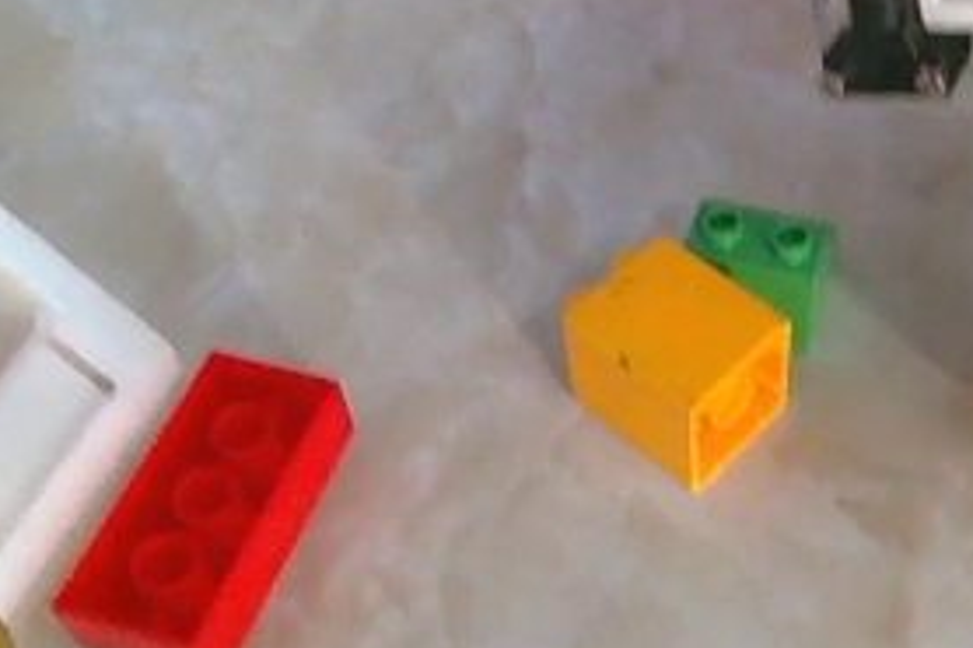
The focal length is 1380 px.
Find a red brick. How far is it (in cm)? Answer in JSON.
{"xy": [204, 516], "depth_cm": 27.7}
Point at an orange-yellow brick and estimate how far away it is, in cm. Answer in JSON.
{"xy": [677, 359], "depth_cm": 28.9}
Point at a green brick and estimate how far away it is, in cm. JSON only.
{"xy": [761, 260], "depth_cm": 30.9}
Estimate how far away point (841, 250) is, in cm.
34.9
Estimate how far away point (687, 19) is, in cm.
41.1
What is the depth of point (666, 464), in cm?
30.5
